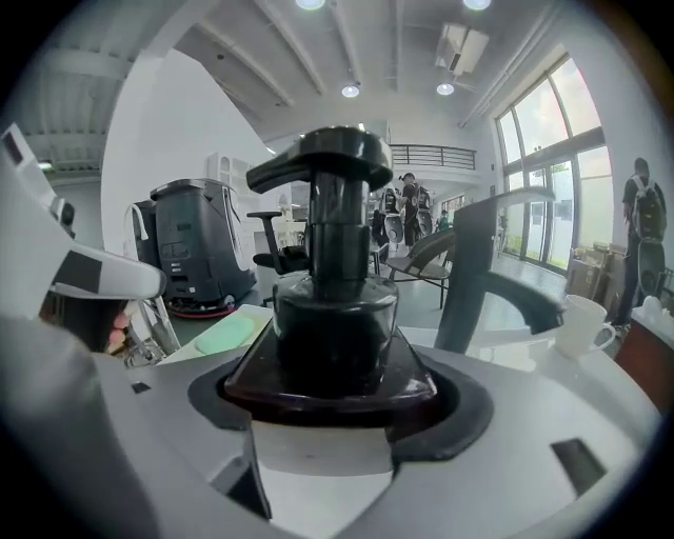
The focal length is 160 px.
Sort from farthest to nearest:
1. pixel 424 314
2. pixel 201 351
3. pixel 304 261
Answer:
pixel 424 314, pixel 304 261, pixel 201 351

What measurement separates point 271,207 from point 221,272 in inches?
105.76

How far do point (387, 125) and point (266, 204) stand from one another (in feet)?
16.783

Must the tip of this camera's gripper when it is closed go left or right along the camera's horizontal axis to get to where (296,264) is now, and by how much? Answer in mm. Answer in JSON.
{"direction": "left", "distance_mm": 219}

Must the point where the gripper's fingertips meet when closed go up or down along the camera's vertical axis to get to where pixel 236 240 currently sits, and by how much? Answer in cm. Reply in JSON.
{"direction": "up", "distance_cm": 27.9}

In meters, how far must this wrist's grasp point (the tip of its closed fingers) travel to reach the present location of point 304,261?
0.805

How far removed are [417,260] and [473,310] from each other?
68.9 cm

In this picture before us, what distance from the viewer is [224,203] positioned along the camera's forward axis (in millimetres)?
1095

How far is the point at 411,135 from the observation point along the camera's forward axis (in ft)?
14.081

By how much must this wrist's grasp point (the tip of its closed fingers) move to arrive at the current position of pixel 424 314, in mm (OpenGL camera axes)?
(686, -313, -979)

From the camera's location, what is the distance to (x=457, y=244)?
0.436 feet

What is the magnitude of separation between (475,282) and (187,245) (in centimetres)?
137.2

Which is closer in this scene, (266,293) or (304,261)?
(304,261)

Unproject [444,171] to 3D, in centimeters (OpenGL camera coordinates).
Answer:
(374.7, 325.8, -432.1)

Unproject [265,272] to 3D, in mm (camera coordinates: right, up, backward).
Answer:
(-1030, -89, -2244)

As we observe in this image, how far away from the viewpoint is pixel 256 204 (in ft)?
9.180

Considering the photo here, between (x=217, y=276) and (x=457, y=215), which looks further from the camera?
(x=217, y=276)

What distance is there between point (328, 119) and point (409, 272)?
6625 millimetres

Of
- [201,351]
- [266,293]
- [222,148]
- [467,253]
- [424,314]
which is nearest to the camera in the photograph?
[467,253]

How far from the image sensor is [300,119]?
4.689 metres

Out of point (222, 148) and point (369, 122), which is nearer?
point (222, 148)

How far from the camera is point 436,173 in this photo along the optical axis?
4.433 meters

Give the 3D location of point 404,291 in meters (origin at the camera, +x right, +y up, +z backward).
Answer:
(0.712, -0.256, -1.540)

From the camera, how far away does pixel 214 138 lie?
174.8 cm

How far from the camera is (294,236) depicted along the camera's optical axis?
3.981m

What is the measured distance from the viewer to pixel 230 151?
2.093m

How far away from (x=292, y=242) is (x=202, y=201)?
311.6 centimetres
